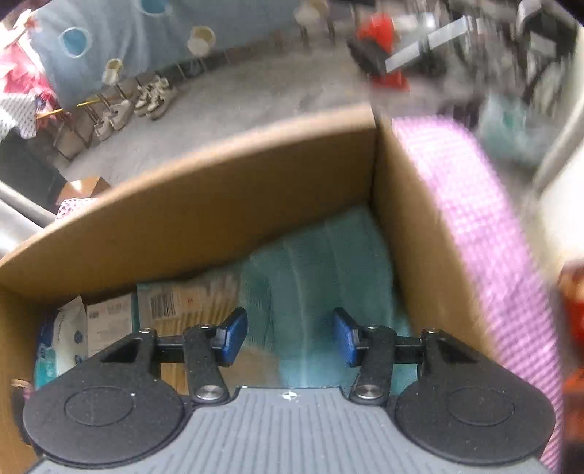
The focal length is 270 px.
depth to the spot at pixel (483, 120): 69.1 cm.
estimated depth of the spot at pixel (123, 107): 117.8 cm.
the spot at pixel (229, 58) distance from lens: 115.9 cm.
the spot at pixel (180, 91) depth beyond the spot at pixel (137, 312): 100.7 cm.
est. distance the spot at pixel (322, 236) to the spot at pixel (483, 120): 92.8 cm.
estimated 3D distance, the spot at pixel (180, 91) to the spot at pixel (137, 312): 142.4 cm.
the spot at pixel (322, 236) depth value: 18.1 cm.
